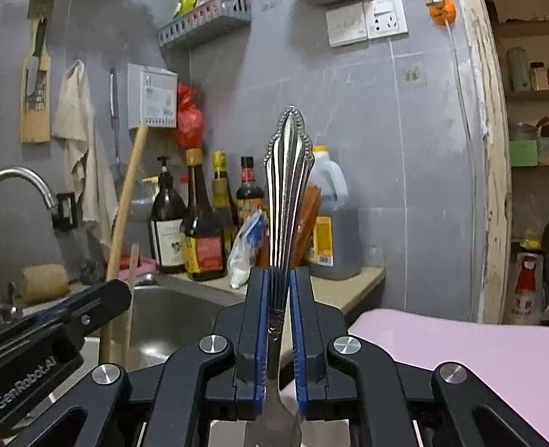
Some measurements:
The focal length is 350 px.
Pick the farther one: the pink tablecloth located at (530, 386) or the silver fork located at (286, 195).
pink tablecloth

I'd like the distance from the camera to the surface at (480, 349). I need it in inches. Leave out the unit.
12.7

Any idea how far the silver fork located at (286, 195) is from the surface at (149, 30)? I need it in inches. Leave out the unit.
35.6

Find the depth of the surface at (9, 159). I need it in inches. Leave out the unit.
21.4

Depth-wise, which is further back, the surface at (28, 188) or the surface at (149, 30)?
surface at (149, 30)

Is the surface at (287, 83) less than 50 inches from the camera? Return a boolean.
true

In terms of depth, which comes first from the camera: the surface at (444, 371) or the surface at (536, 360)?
surface at (444, 371)

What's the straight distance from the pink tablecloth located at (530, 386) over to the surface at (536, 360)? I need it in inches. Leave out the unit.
1.8

